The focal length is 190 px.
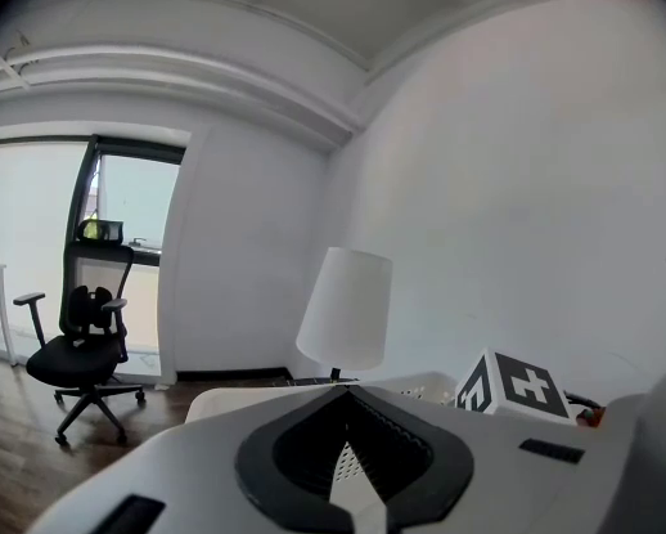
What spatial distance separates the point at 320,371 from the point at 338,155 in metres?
1.570

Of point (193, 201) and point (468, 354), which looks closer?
point (468, 354)

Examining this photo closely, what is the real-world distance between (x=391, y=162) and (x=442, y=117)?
0.323 meters

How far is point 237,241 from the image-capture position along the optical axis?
1.325m

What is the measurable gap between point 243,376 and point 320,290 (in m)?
1.619

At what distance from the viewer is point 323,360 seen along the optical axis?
0.262m

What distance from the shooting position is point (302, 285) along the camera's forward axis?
158.6 centimetres

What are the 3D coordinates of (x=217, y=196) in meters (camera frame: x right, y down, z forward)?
(-0.788, -0.497, 1.219)

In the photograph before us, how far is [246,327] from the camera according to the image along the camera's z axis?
1.416 m

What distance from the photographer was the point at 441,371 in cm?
53.9

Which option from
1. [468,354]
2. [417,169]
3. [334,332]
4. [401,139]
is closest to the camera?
[334,332]

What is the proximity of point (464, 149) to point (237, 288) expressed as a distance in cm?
153.9

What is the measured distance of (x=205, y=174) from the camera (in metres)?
1.154

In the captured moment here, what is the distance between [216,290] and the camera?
128.7 centimetres

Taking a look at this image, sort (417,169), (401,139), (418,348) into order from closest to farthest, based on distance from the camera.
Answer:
(418,348)
(417,169)
(401,139)

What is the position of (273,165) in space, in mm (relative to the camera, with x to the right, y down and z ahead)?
(-449, -767, 1370)

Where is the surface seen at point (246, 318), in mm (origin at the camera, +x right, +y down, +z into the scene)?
(-677, 388, 1408)

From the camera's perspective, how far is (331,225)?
1.327 metres

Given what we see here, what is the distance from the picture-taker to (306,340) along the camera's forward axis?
0.289 meters

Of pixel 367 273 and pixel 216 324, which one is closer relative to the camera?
pixel 367 273

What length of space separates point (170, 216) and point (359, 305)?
1.421 meters

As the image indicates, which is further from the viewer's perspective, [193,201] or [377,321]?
[193,201]

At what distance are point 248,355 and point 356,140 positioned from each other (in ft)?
5.974
